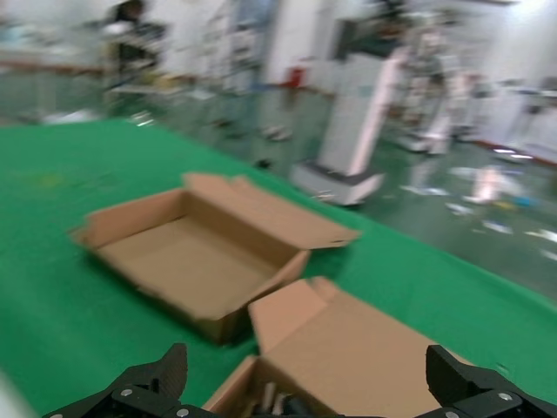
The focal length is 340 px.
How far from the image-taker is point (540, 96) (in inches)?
203.68

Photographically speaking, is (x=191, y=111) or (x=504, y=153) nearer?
(x=191, y=111)

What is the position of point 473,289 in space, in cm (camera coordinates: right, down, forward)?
(34.4, 13.9, 60.1)

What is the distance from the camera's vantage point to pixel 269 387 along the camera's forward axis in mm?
305

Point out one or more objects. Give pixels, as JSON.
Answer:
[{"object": "cords", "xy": [297, 406]}]

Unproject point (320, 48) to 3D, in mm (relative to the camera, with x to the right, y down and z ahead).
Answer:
(697, -2814, 5867)

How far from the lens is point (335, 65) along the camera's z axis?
6.004 m

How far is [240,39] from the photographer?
218.41 inches

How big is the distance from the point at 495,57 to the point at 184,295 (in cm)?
637.1

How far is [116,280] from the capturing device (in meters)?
0.423

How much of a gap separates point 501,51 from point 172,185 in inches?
244.03

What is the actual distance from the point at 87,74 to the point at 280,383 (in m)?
5.486

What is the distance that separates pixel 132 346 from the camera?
35.0 cm

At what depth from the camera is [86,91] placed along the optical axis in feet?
14.271

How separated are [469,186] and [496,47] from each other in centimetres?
271.0

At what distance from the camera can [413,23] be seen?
7.938 ft

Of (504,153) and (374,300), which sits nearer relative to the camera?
(374,300)

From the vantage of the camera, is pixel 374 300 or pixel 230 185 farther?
pixel 230 185
